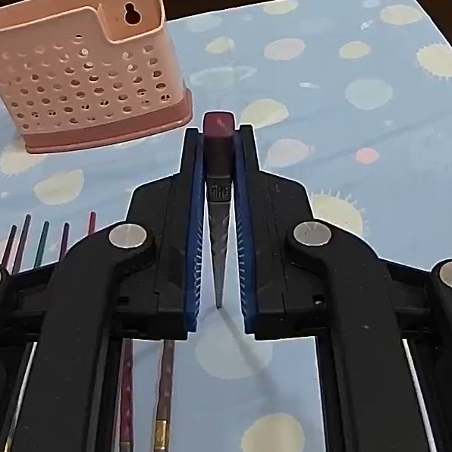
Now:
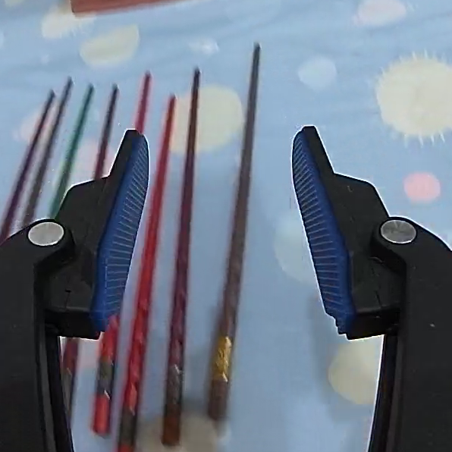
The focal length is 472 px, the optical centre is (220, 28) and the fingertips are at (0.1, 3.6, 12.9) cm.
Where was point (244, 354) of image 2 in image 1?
[177, 430]
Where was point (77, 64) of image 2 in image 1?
[33, 201]
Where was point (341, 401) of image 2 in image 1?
out of view
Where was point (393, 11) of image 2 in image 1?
[297, 153]
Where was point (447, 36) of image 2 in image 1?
[343, 174]
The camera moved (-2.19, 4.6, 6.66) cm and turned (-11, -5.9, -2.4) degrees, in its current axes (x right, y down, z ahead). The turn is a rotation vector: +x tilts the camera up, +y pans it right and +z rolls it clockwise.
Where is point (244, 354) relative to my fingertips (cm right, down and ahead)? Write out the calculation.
Match in image 1: (177, 430)
Lens distortion: too large to triangulate
Depth by eye: about 17.4 cm
Right of the camera: about 1.1 cm
Down from the camera: about 14.6 cm
Offset = (right, down, depth) - fingertips = (1.1, 14.6, 17.4) - (0.1, 3.6, 12.9) = (1.0, 11.0, 4.5) cm
Would the fingertips close on that exact spot? no
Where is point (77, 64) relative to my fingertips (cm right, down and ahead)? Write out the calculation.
Match in image 1: (33, 201)
Lens distortion: too large to triangulate
Depth by eye: about 36.7 cm
Right of the camera: about -11.5 cm
Down from the camera: about 3.0 cm
Offset = (right, down, depth) - fingertips = (-11.5, 3.0, 36.7) - (0.1, 3.6, 12.9) = (-11.6, -0.6, 23.8) cm
Would the fingertips close on that exact spot? no
